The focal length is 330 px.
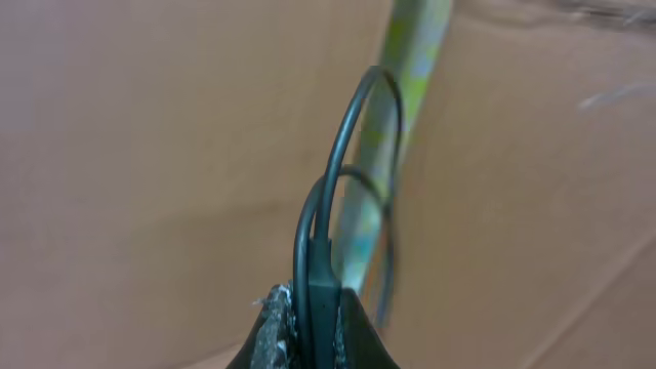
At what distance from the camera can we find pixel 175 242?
1.026ft

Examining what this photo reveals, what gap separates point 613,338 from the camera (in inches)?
9.09

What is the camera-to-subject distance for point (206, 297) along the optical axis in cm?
37.2

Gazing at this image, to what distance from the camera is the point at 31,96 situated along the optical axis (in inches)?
7.88

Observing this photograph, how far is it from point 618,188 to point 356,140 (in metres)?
0.23

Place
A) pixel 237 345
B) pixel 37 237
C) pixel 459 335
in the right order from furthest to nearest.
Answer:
pixel 237 345, pixel 459 335, pixel 37 237

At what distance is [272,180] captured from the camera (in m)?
0.33

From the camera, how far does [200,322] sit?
389 mm

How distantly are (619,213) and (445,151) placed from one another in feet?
0.47

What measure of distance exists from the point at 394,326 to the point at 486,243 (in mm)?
210

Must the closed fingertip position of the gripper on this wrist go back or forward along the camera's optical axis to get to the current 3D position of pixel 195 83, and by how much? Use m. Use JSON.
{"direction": "forward", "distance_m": 0.147}

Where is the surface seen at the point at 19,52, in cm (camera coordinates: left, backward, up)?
(17.3, -18.7, 7.4)

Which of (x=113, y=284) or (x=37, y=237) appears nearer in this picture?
(x=37, y=237)

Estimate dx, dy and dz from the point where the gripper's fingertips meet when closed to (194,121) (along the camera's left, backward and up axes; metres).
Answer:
(0.101, -0.162, 0.082)

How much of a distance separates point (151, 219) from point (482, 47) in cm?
31.8

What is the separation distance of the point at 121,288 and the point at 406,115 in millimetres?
332

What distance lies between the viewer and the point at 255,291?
409 mm

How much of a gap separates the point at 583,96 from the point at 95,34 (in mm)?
315

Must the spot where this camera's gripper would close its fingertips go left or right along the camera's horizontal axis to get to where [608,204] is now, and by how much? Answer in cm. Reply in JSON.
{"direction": "right", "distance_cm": 18.9}

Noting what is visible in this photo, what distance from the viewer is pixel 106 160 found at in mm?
242

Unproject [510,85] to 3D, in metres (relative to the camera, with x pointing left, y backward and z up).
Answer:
(-0.147, -0.262, 0.077)

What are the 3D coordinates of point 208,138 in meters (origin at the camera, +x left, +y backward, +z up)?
(0.095, -0.271, 0.036)

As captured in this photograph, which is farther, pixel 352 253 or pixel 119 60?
pixel 352 253

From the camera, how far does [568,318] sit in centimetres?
25.4

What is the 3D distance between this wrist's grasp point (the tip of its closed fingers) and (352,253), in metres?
0.38

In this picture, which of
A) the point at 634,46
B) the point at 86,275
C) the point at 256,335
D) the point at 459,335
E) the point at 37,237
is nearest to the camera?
the point at 256,335

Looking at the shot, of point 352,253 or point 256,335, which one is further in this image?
point 352,253
